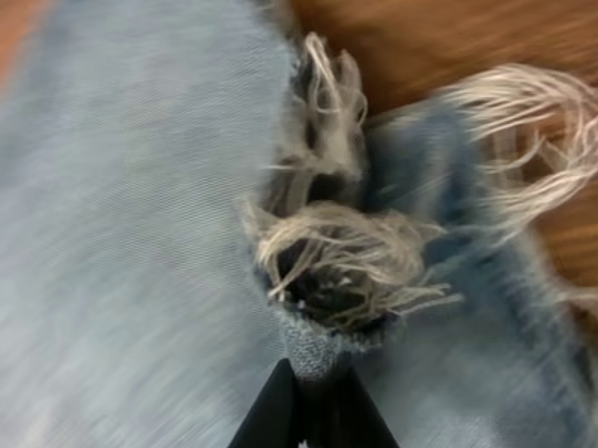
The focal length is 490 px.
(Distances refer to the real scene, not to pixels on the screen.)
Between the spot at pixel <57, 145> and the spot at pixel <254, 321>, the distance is 83 mm.
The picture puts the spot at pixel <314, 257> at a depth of 111 mm.
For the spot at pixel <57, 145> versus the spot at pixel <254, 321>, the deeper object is the spot at pixel <57, 145>.
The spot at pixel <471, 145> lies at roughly 93 mm from the camera.
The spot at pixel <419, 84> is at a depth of 97 mm.
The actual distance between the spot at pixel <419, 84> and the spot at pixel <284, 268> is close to 51 mm.
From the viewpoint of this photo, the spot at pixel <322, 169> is 106 mm away.
